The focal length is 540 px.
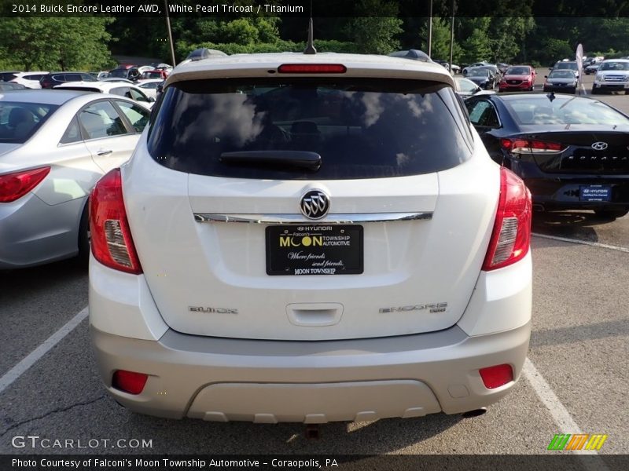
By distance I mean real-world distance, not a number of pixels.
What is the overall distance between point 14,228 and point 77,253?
2.38ft

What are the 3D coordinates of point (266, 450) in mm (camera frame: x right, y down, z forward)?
(-237, 1054, 2635)

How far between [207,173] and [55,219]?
9.88 feet

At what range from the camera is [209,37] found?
61.0 m

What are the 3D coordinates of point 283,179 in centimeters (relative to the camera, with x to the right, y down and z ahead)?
(-12, -22, 211)

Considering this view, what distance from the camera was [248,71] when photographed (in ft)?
7.56

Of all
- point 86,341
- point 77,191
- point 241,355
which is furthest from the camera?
point 77,191

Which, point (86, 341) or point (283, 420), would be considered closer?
point (283, 420)

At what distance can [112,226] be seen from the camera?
7.34 ft

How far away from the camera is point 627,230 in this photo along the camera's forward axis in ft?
21.5

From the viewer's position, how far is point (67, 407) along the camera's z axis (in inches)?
117

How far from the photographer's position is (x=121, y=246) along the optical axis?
2221 mm

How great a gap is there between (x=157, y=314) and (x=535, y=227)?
19.0 feet

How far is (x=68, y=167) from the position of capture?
4797mm

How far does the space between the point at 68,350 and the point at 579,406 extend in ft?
10.5

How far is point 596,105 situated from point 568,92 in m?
28.5

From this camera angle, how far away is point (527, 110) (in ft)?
22.0

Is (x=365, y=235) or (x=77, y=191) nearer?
(x=365, y=235)

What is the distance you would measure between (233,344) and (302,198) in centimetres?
64

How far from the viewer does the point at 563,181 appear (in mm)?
5891

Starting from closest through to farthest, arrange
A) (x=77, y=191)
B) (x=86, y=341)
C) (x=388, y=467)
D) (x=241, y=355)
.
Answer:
1. (x=241, y=355)
2. (x=388, y=467)
3. (x=86, y=341)
4. (x=77, y=191)

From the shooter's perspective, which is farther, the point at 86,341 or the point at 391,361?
the point at 86,341

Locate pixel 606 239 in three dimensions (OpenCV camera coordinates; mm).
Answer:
(3362, 50, 6188)
